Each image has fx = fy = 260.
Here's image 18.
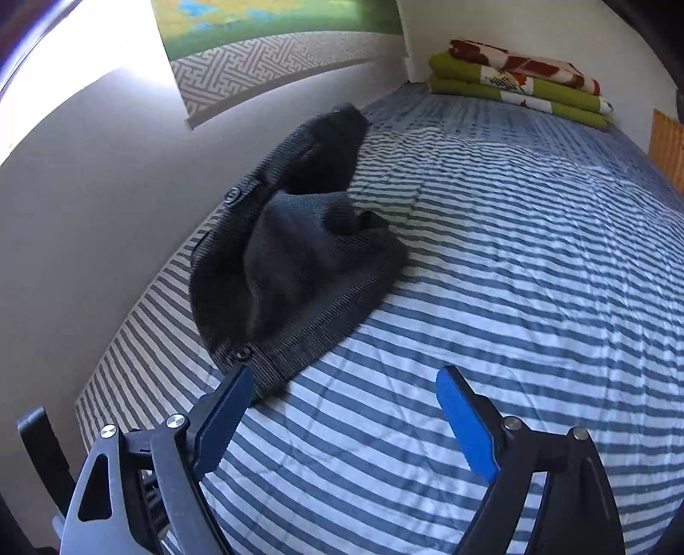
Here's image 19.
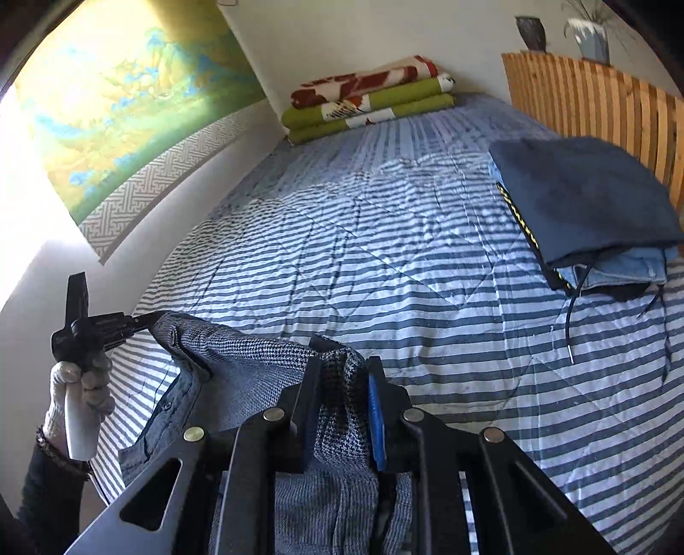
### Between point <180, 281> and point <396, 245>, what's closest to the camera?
point <396, 245>

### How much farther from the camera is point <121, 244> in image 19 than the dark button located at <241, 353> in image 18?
41.3 cm

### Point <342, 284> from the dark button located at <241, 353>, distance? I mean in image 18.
12.2 cm

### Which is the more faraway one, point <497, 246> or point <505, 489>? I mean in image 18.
point <497, 246>

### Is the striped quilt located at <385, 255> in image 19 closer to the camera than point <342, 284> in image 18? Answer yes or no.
no

